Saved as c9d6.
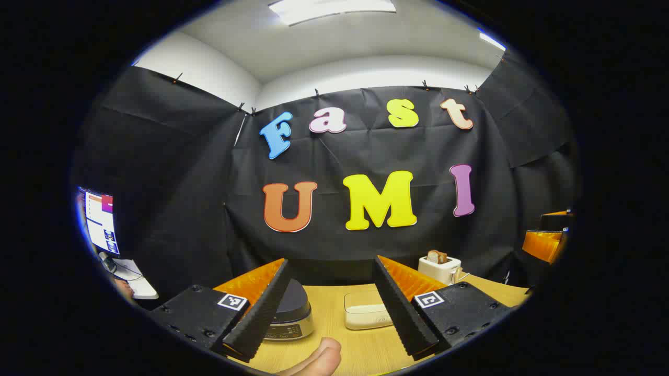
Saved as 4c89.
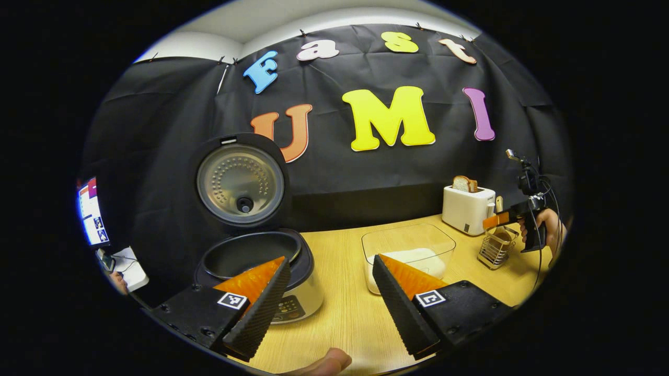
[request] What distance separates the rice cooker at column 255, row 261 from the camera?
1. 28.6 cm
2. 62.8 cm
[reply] 1
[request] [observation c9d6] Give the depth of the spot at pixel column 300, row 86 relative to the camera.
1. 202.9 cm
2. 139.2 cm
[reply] 2
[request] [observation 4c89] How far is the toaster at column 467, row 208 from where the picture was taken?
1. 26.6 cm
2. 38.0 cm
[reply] 2
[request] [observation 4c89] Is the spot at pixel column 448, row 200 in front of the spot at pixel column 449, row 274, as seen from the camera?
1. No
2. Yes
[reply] 1
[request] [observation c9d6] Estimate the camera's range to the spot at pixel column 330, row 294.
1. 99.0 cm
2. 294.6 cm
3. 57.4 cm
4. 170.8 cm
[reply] 3
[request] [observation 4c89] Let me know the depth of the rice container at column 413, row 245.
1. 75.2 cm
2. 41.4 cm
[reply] 2
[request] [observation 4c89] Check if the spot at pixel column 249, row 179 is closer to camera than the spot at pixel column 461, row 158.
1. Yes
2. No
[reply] 1
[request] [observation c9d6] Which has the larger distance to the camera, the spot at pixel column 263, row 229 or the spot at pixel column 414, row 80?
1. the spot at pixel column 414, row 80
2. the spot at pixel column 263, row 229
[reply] 1
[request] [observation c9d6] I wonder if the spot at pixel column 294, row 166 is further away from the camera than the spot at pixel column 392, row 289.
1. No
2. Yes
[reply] 2
